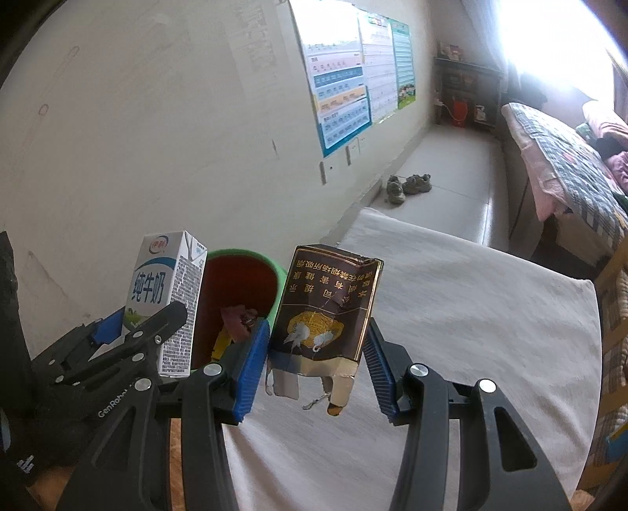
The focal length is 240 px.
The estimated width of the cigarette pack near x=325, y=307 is 0.043 meters.
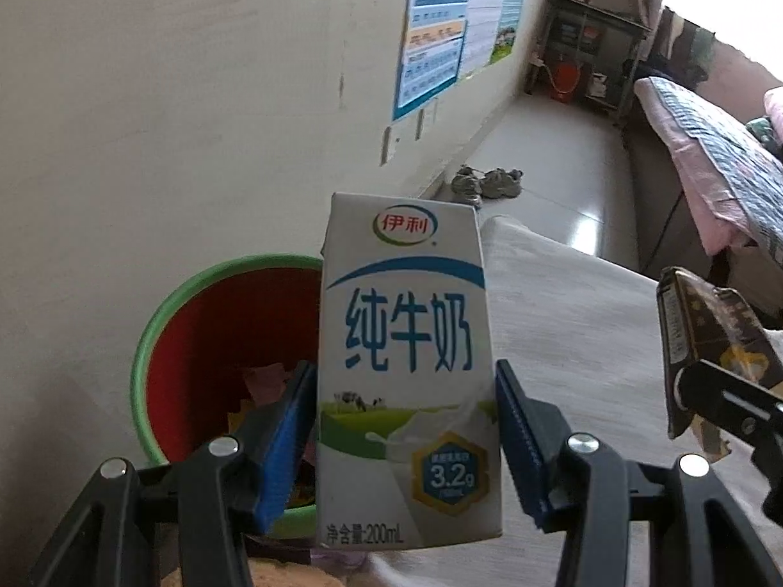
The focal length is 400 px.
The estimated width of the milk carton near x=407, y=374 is 0.050 meters.
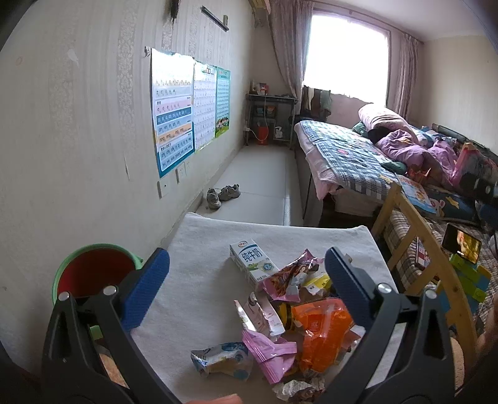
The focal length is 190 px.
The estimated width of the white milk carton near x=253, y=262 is 0.057 meters.
